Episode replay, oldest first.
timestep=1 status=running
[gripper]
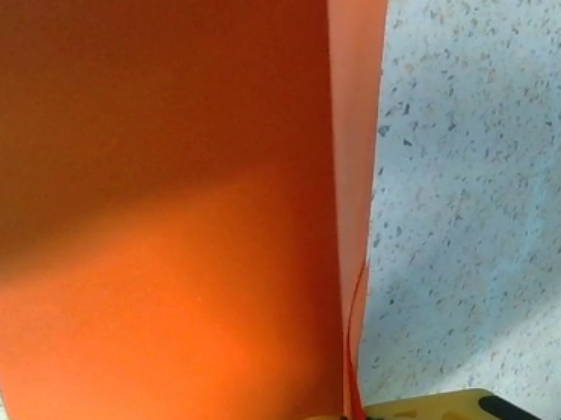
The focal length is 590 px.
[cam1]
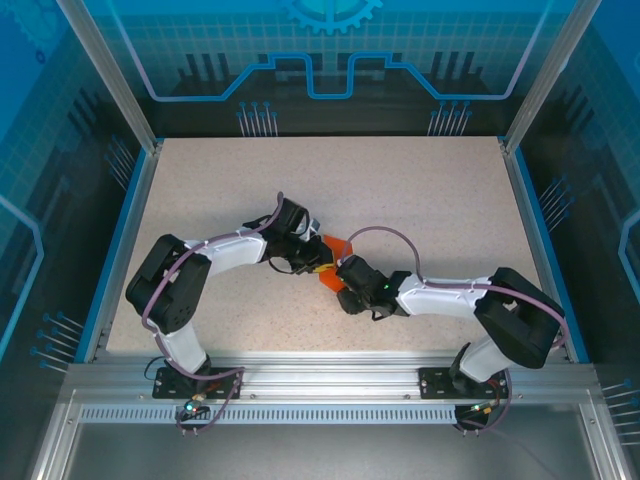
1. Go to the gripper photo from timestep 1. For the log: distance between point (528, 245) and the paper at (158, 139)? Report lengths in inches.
7 inches.
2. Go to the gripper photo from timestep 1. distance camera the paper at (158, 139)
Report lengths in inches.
4 inches.
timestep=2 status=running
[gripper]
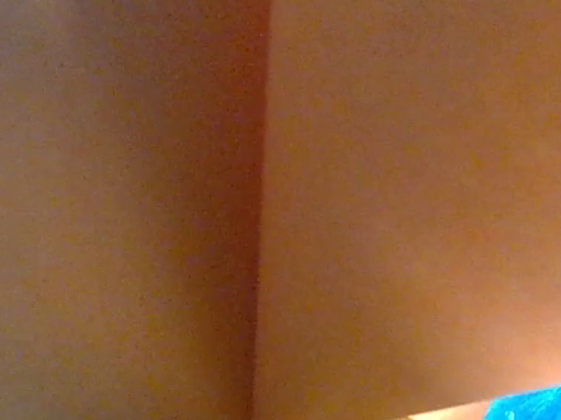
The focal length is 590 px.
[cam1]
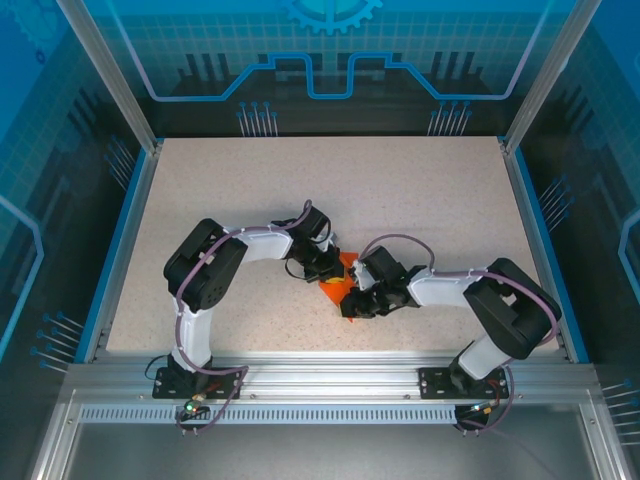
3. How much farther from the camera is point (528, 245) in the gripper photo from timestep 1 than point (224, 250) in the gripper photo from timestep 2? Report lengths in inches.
7 inches.
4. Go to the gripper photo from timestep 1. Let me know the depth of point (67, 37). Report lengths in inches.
4 inches.
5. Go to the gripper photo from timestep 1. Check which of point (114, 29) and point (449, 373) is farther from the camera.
Point (449, 373).
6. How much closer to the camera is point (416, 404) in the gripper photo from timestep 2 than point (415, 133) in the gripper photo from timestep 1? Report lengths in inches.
3 inches.
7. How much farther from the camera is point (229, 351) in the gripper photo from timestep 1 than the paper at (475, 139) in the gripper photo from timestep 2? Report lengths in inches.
2 inches.
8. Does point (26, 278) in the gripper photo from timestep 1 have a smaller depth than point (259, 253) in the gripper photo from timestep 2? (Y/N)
N.
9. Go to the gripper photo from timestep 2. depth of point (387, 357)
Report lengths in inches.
3 inches.
